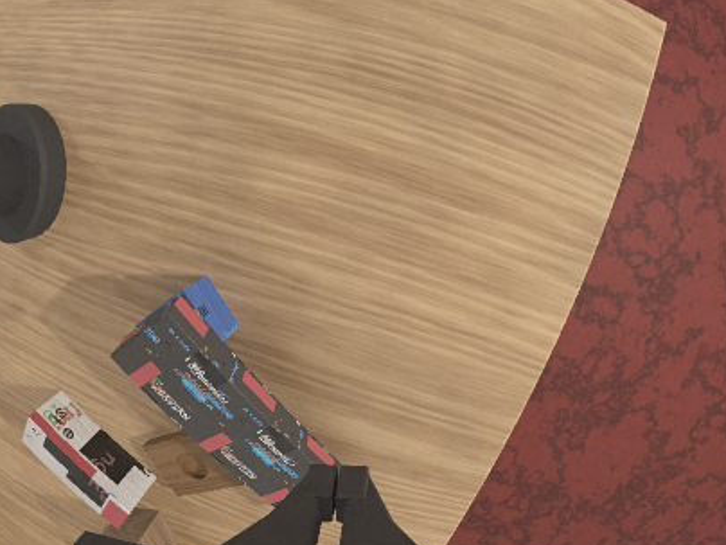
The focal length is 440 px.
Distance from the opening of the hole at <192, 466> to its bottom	5 mm
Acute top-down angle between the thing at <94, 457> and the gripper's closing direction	41 degrees
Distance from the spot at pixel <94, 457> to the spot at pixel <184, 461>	68 mm
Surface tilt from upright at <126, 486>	0 degrees
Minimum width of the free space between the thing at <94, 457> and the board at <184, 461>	16 mm
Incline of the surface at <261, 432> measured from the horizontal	12 degrees
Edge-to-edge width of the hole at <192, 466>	23 mm
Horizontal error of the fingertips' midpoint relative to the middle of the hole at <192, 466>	161 mm
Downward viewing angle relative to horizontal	73 degrees
